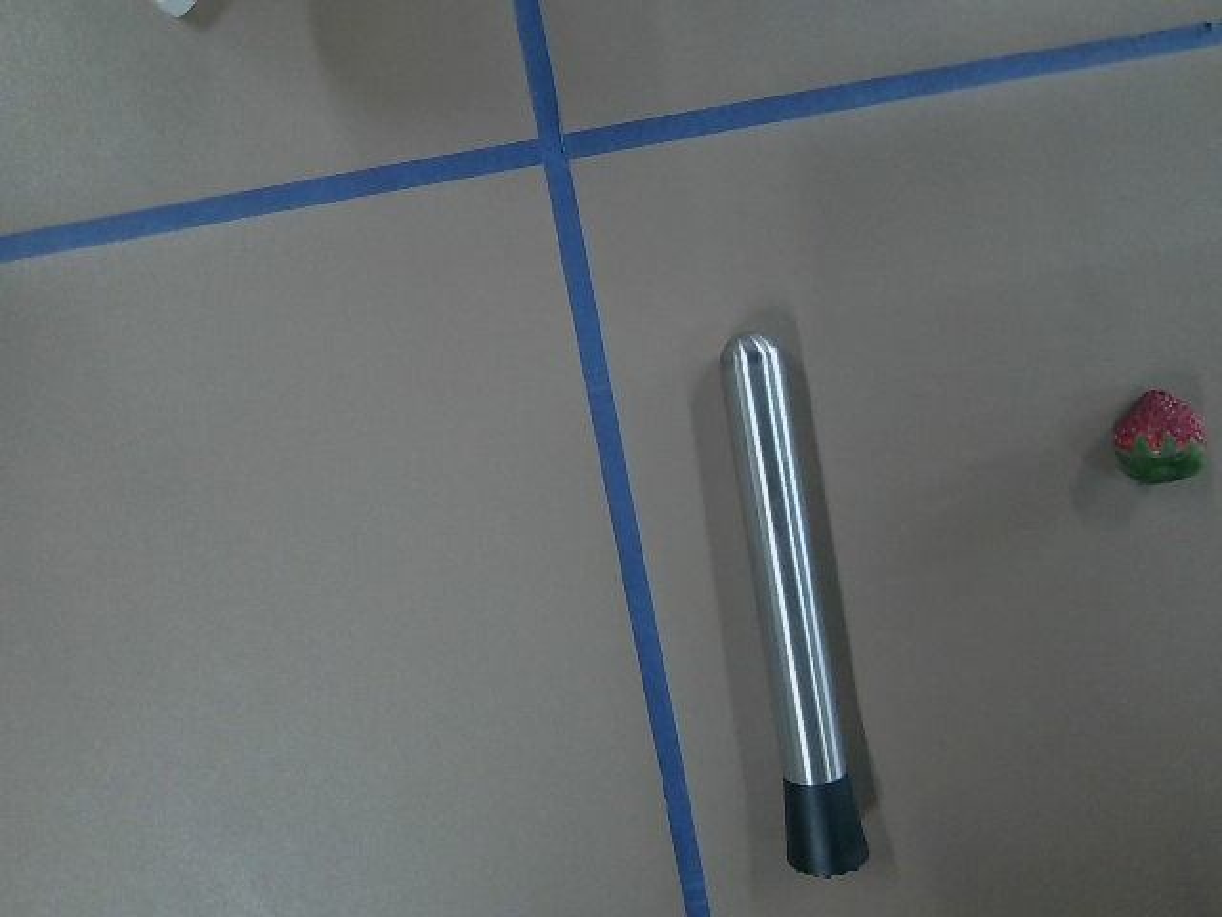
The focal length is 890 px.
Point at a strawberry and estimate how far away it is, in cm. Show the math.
Pixel: (1159, 434)
Edges: (1147, 391), (1170, 480)
Span in the image = sqrt((1170 - 1147)^2 + (480 - 391)^2) = 92 px
Real span: about 3.6 cm
Distance from the camera = focal length * real span / span in the image = 890 * 3.6 / 92 = 34.8 cm
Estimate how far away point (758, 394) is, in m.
0.336
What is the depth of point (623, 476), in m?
0.351
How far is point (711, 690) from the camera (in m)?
0.358
